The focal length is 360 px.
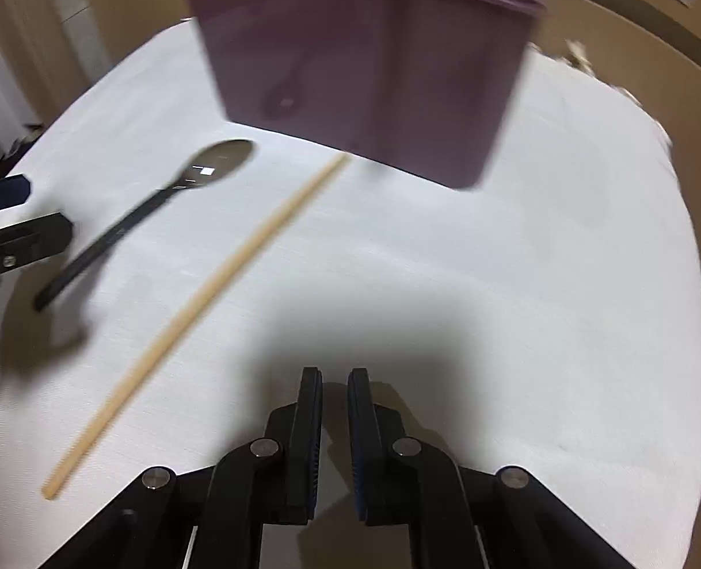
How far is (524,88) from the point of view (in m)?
0.23

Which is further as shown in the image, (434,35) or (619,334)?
(619,334)

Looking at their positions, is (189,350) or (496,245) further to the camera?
(496,245)

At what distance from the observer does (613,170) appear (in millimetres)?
188

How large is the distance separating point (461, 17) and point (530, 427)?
0.16m

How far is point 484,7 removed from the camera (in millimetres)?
90

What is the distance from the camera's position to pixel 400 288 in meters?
0.15

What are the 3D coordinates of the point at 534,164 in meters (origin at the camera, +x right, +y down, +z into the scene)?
(0.113, -0.073, 0.187)

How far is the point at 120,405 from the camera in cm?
12.2

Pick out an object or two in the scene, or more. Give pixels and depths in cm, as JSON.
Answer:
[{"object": "bin", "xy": [365, 67], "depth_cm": 13.5}]

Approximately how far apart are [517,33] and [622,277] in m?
0.13

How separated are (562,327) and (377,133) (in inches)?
5.03

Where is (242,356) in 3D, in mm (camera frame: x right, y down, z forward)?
(-43, 29, 134)

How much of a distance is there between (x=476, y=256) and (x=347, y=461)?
0.10m

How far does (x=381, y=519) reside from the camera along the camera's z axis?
6.5 centimetres

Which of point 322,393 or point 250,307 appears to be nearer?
point 322,393

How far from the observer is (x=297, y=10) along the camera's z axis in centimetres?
12.0

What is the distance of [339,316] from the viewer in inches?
5.61
